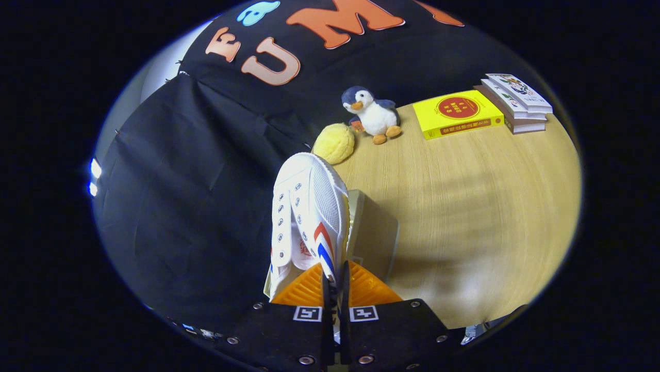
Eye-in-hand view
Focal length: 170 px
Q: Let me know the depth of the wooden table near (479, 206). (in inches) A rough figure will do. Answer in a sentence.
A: Along the camera's viewing axis, the wooden table near (479, 206) is 10 inches out.
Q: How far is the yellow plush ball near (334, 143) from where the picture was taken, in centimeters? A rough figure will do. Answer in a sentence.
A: The camera is separated from the yellow plush ball near (334, 143) by 54 centimeters.
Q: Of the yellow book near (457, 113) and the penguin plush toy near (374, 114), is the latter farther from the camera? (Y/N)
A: Y
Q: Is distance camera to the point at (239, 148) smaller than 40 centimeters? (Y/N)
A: N
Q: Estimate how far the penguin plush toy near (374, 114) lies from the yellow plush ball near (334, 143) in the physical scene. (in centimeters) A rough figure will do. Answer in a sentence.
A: Measured in 3D, the distance from the yellow plush ball near (334, 143) to the penguin plush toy near (374, 114) is 17 centimeters.
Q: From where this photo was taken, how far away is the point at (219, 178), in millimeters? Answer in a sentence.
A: The point at (219, 178) lies at roughly 783 millimeters from the camera.
